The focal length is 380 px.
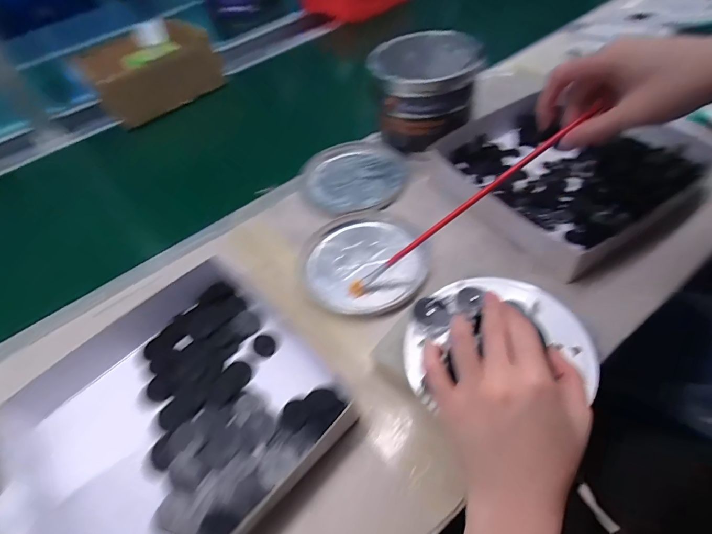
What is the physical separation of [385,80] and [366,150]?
10.1cm

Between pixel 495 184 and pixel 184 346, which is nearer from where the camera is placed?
pixel 495 184

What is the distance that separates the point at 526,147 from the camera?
463 millimetres

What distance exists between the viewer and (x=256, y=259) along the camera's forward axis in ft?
1.30

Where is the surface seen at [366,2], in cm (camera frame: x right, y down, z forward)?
(2.6, -63.3, 90.4)

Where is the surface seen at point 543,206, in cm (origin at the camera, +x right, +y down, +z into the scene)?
(20.0, -6.5, 40.2)

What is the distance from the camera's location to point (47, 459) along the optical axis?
0.29 meters

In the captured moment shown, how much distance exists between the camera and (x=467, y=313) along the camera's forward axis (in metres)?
0.28

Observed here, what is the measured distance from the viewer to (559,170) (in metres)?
0.43

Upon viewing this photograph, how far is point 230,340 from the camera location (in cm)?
35.0

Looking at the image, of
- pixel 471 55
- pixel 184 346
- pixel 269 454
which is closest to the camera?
pixel 269 454

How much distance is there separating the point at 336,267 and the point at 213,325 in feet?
0.44

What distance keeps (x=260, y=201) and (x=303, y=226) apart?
0.259ft

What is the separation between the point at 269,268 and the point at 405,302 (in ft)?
0.48

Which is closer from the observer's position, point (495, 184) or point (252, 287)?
point (495, 184)

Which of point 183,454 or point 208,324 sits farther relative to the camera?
point 208,324

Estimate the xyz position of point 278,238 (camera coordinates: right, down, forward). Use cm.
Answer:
(-8.7, -3.1, 42.3)

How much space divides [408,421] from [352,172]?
314mm

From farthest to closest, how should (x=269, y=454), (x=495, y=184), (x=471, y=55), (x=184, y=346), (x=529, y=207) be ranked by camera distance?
(x=471, y=55)
(x=529, y=207)
(x=184, y=346)
(x=495, y=184)
(x=269, y=454)

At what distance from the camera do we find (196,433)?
297 mm

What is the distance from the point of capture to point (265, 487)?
10.22 inches

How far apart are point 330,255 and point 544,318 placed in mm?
213

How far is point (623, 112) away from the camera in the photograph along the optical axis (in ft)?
0.83
